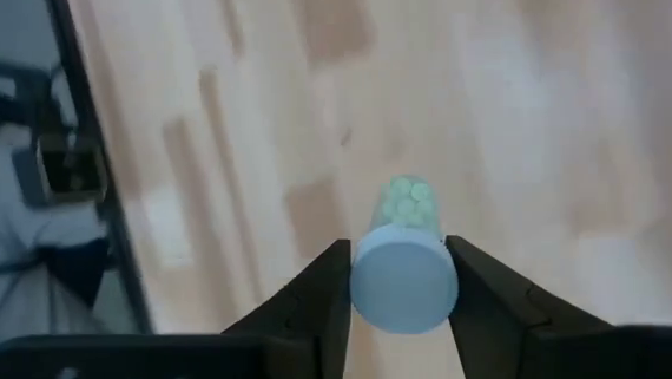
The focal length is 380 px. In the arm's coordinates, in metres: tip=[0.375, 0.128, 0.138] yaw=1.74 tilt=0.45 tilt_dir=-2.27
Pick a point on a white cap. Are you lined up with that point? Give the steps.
White cap: at (404, 285)
Going straight down, the gripper lands at: (393, 254)
Offset right in the image: about 0.007 m
Offset up in the image: about -0.003 m
Image right, in the arm's axes = (cos(yaw), sin(yaw)) = (cos(1.74), sin(1.74)) = (-0.168, 0.986)
Image up, in the arm's axes = (-sin(yaw), cos(yaw)) = (-0.986, -0.168)
Move = offset right * image right + offset up * image up = 0.007 * (-0.168, 0.986) + (-0.003) * (-0.986, -0.168) = (0.002, 0.007) m
Target = tip + move = (0.375, 0.128) + (0.002, 0.007) = (0.377, 0.135) m
Length of the move = sqrt(0.002^2 + 0.007^2) = 0.007 m
Lined up (within 0.02 m)? 0.007 < 0.02, so yes
